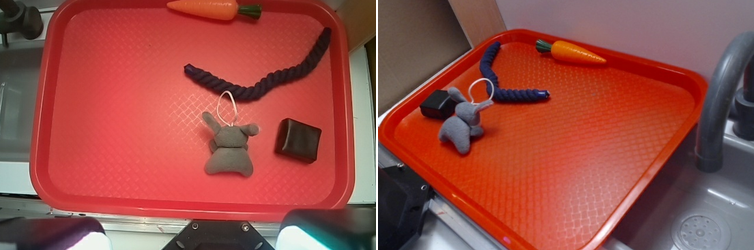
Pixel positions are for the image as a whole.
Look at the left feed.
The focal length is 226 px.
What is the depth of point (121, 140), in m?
0.28
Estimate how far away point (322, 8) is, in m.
0.27
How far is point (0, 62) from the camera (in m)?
0.30
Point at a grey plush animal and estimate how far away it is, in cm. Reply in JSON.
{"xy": [229, 149], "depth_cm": 24.7}
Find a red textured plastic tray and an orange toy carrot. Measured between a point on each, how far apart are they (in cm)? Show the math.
Red textured plastic tray: at (115, 153), depth ~ 27.7 cm
Orange toy carrot: at (204, 8), depth ~ 27.8 cm
Gap in the image plane ~ 21.4 cm
Depth gap = 27.8 - 27.7 = 0.1 cm
Total distance = sqrt(gap in the image plane**2 + depth gap**2) = sqrt(21.4**2 + 0.1**2) = 21.4 cm
